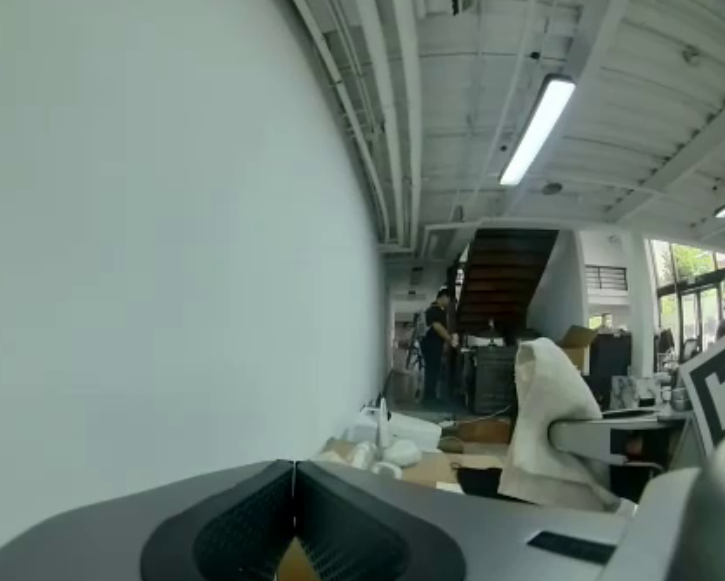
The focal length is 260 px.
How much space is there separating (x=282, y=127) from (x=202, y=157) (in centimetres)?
50.6

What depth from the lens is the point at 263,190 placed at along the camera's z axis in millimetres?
699

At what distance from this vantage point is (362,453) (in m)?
0.98

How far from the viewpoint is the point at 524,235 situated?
3.98 metres

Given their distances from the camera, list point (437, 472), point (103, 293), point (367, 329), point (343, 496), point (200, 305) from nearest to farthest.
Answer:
point (343, 496), point (103, 293), point (200, 305), point (437, 472), point (367, 329)

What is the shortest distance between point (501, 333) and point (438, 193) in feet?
8.35

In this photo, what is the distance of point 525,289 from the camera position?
14.840 feet

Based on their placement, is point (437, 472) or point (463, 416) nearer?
point (437, 472)

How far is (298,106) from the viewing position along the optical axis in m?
1.02

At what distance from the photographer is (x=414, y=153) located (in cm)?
209.5

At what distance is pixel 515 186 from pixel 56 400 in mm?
3758

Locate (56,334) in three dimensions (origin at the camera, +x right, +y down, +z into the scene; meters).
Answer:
(-0.334, 0.038, 0.164)

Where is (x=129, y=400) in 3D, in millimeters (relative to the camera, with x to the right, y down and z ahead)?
(-318, 150, 250)

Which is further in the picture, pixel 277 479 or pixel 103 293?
pixel 103 293

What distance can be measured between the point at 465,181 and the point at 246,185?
301.7 cm

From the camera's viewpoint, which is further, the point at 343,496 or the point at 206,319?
the point at 206,319

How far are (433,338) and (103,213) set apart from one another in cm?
414.0

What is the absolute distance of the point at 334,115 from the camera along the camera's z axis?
1682 millimetres

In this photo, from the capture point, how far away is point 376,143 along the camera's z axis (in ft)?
6.80

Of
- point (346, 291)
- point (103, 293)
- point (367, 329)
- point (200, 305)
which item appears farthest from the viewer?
point (367, 329)

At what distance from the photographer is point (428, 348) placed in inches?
158.43

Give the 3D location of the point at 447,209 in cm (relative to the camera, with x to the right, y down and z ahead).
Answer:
(117.4, -110.0, 364.5)

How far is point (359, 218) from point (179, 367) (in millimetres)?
2033
